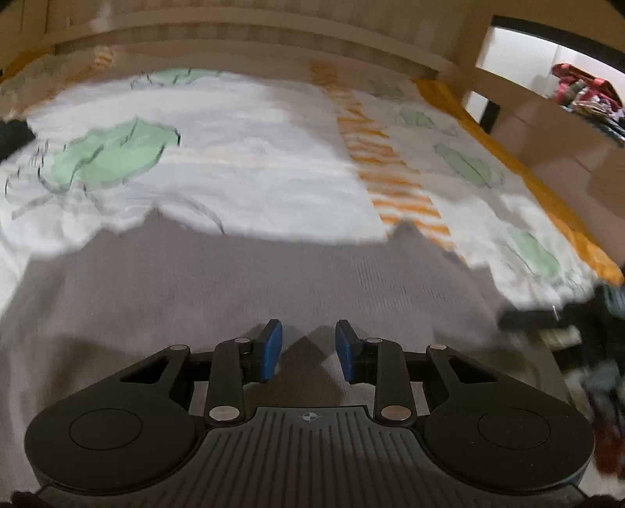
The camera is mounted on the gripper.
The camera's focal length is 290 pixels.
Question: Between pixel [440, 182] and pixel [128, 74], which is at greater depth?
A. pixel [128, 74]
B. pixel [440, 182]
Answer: A.

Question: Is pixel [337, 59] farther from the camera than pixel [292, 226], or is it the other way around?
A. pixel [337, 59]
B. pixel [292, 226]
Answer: A.

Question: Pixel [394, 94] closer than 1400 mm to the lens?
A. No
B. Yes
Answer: B.

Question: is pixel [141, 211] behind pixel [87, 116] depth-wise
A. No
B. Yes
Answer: A.

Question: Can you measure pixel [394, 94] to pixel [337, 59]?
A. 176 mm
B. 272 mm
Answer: B.

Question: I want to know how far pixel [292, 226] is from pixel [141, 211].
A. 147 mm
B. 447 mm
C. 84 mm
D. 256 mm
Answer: A.

